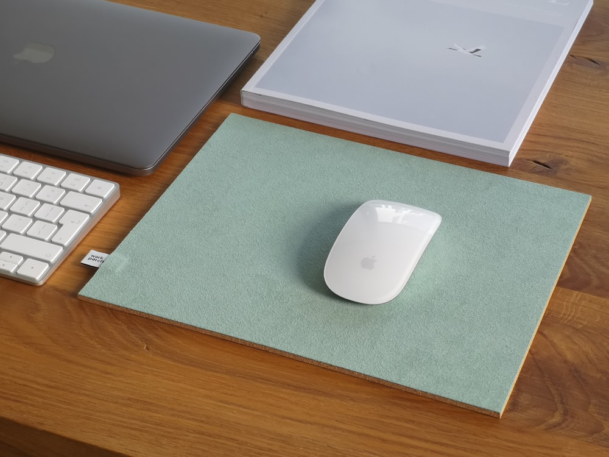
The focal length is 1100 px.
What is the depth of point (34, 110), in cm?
86.4
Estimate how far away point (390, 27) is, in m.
0.982
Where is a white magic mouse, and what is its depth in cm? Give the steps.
Position in the image: (378, 251)
Endpoints: (334, 292), (421, 208)
Apparent size = sqrt((421 - 334)^2 + (292 - 208)^2) = 121 px
Physical size: about 8.1 cm
Depth = focal length * physical size / apparent size = 1100 * 8.1 / 121 = 73.6 cm
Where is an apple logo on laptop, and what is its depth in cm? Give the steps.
Position in the image: (36, 53)
Endpoints: (13, 56), (54, 52)
Apparent size = sqrt((54 - 13)^2 + (56 - 52)^2) = 41 px
Physical size: about 3.5 cm
Depth = focal length * physical size / apparent size = 1100 * 3.5 / 41 = 93.9 cm
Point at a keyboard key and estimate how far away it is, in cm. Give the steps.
Position in the image: (81, 201)
Endpoints: (61, 199), (100, 204)
Apparent size = sqrt((100 - 61)^2 + (204 - 199)^2) = 39 px
Physical size: about 2.8 cm
Depth = focal length * physical size / apparent size = 1100 * 2.8 / 39 = 79.0 cm
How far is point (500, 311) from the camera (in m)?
0.728
